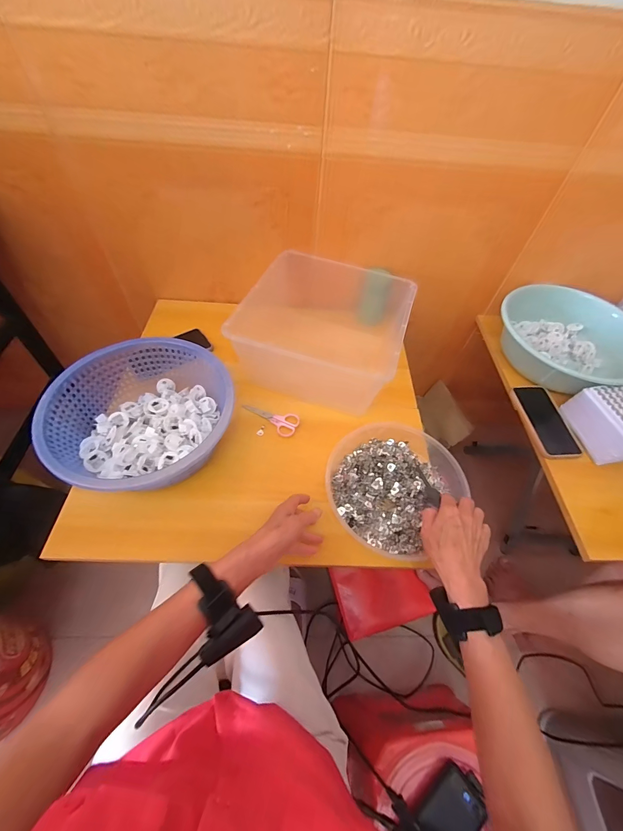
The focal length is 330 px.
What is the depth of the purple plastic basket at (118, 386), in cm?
54.4
